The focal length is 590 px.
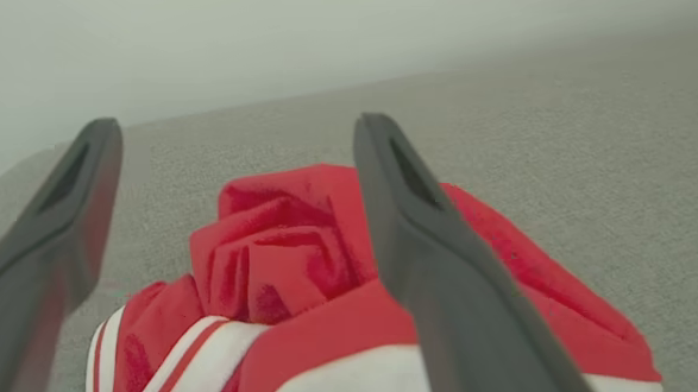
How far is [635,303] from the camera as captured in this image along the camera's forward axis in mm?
368

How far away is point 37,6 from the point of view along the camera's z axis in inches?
17.35

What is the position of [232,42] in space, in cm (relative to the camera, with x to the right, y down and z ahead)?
(-10.6, -14.4, 53.7)

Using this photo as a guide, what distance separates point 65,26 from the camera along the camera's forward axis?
464 mm

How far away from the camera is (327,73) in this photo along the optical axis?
60.3 cm

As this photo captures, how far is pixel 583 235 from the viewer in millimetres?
397

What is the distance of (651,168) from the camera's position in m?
0.440

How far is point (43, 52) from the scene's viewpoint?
47.5 centimetres

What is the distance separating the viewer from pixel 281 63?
57.3 centimetres

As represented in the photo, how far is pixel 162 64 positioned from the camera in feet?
1.735
